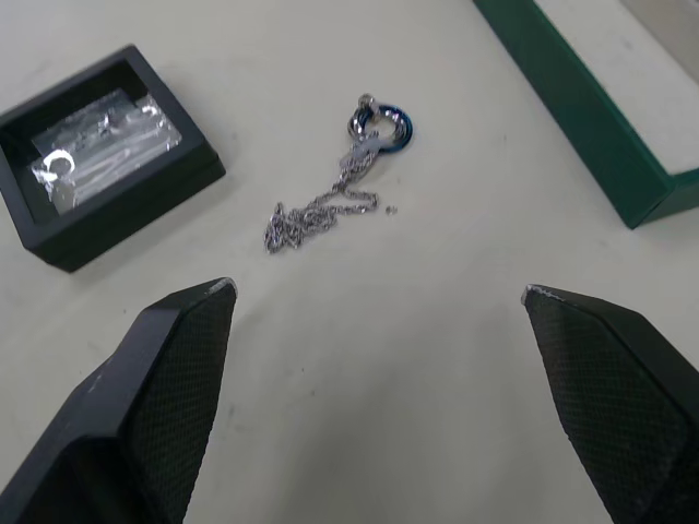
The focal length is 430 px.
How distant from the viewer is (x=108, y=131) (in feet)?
0.56

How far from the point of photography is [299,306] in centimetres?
13.3

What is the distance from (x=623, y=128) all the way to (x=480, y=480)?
0.361ft

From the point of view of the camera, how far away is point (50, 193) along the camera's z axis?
0.15 metres

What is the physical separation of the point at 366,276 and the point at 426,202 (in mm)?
34

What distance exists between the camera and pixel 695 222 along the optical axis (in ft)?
0.44

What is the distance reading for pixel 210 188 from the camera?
6.17 inches

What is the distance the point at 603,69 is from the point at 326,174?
111 millimetres

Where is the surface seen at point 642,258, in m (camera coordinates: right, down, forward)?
(0.091, -0.002, 0.130)

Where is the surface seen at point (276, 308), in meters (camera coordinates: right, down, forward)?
(-0.022, 0.014, 0.134)

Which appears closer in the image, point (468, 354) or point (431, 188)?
point (468, 354)

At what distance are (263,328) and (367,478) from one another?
5.2 cm

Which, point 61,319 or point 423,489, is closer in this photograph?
point 423,489

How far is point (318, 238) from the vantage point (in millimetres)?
143

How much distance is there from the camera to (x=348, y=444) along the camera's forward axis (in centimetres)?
11.3

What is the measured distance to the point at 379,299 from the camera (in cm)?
13.1

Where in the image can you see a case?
(105, 154)

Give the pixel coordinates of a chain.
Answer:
[338, 191]

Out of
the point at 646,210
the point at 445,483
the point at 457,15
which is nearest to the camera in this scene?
the point at 445,483
